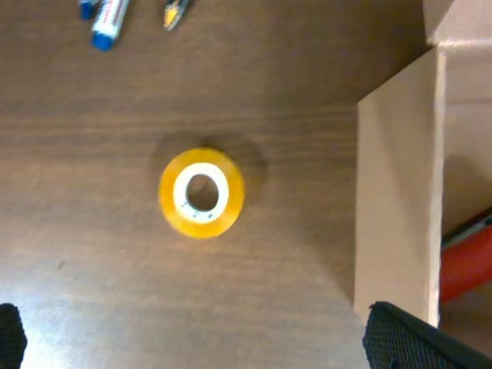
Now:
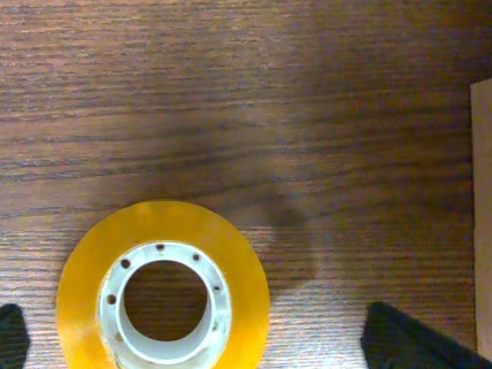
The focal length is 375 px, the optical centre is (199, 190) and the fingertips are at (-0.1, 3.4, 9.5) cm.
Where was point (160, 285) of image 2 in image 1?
[200, 189]
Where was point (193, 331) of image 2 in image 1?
[213, 206]
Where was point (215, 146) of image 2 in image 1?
[228, 128]
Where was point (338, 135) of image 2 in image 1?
[289, 125]
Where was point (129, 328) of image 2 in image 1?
[186, 200]
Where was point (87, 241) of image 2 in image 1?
[171, 165]
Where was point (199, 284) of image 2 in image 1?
[217, 189]
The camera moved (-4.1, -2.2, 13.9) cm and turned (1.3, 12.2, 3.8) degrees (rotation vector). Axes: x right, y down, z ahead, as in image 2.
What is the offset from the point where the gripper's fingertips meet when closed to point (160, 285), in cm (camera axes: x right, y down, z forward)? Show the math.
Match in image 1: (200, 189)
Lens distortion: small
With the camera's turn undone = (200, 189) rotated by (-1.3, -12.2, -3.8) degrees = (119, 200)
Shift in y = 200 - 285 = -85 px
Pixels from centre = 200 - 190 = 10 px
Depth = (focal length * move down - pixels from centre * move ahead) / shift = (375 * (-2.2) - 10 * 13.9) / (-85) = (-825 - 139) / (-85) = -964 / (-85) = 11.3 cm
Right of the camera = (x - centre x) * depth / focal length = (160 - 199) * 11.3 / 375 = -1.2 cm
Down from the camera = (y - centre y) * depth / focal length = (285 - 190) * 11.3 / 375 = 2.9 cm
Offset = (right, down, depth) - fingertips = (-1.2, 2.9, 11.3) - (-0.1, 3.4, 9.5) = (-1.1, -0.5, 1.8) cm
Is that point where the fingertips would close? no
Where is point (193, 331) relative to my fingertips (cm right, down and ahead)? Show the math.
Match in image 1: (213, 206)
Lens distortion: small
With the camera's turn undone = (213, 206) rotated by (-1.3, -12.2, -3.8) degrees = (134, 217)
Shift in y = 217 - 331 = -114 px
Pixels from centre = 217 - 190 = 27 px
Depth = (focal length * move down - pixels from centre * move ahead) / shift = (375 * (-2.2) - 27 * 13.9) / (-114) = (-825 - 375.3) / (-114) = -1200.3 / (-114) = 10.5 cm
Right of the camera = (x - centre x) * depth / focal length = (193 - 199) * 10.5 / 375 = -0.2 cm
Down from the camera = (y - centre y) * depth / focal length = (331 - 190) * 10.5 / 375 = 3.9 cm
Offset = (right, down, depth) - fingertips = (-0.2, 3.9, 10.5) - (-0.1, 3.4, 9.5) = (-0.1, 0.5, 1.0) cm
Is that point where the fingertips would close? maybe
